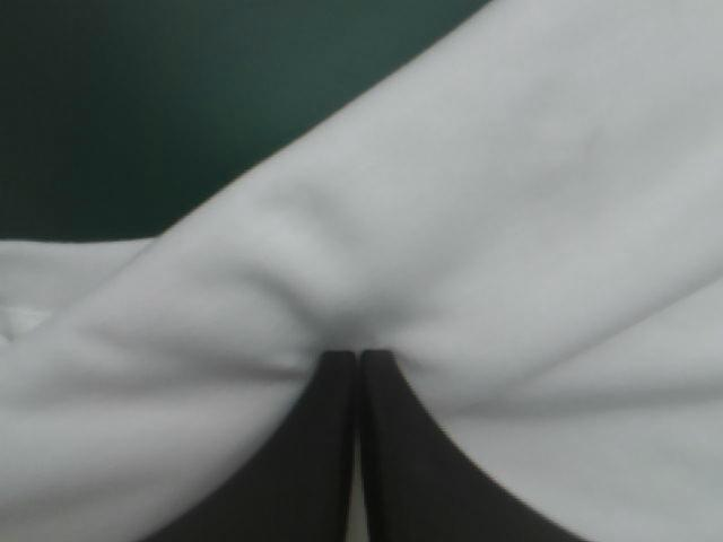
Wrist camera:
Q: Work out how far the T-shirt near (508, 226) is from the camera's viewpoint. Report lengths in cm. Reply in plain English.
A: The distance from the camera to the T-shirt near (508, 226) is 11.3 centimetres.
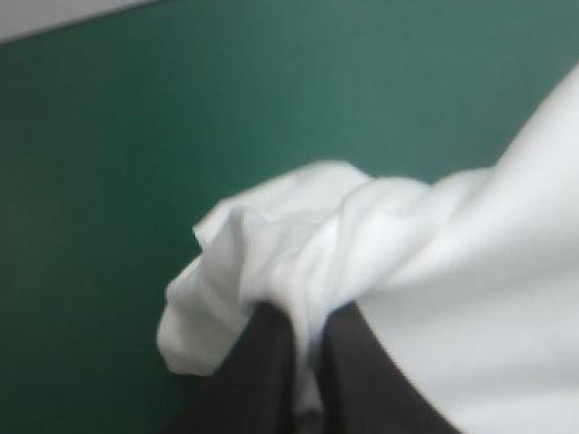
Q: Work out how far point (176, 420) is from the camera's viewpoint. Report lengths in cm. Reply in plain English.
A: The distance from the camera to point (176, 420) is 7.9 centimetres.
